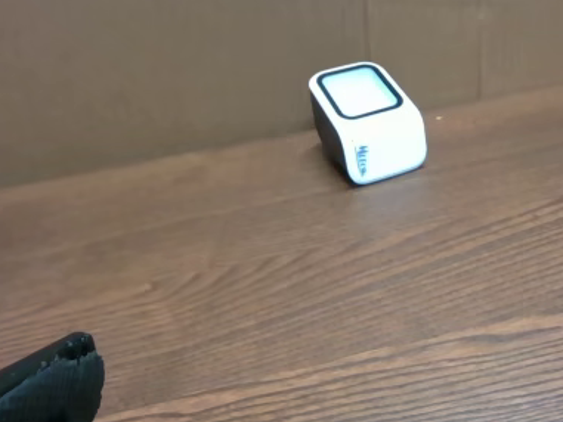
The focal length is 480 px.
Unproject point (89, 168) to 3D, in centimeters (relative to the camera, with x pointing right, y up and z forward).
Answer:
(-25.2, 5.7, 66.4)

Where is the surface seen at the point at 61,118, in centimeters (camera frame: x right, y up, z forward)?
(-27.3, 11.6, 62.8)

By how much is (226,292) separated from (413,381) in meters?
0.161

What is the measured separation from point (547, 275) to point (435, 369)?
118mm

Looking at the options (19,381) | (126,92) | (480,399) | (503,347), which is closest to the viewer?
(19,381)

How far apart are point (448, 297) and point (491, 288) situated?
3.2 centimetres

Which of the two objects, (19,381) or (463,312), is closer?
(19,381)

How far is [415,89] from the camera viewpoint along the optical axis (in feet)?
2.015

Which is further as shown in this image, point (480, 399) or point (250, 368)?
point (250, 368)

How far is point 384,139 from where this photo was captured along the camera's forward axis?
0.461 metres

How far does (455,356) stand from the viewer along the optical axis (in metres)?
0.288

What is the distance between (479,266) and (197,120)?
41.3 centimetres

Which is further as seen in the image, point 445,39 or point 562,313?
point 445,39

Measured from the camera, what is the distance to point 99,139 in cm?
64.3

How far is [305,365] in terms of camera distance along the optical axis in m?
0.307

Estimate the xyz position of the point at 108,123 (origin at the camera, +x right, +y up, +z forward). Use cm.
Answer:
(-21.7, 11.2, 63.1)

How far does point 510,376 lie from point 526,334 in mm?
36

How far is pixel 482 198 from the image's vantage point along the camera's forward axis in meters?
0.424

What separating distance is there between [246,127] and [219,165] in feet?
0.283

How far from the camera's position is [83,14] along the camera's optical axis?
1.844 ft

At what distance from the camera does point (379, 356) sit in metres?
0.301

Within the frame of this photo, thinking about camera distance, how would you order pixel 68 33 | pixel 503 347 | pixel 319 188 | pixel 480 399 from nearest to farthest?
pixel 480 399
pixel 503 347
pixel 319 188
pixel 68 33

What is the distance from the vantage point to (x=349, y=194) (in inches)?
18.60
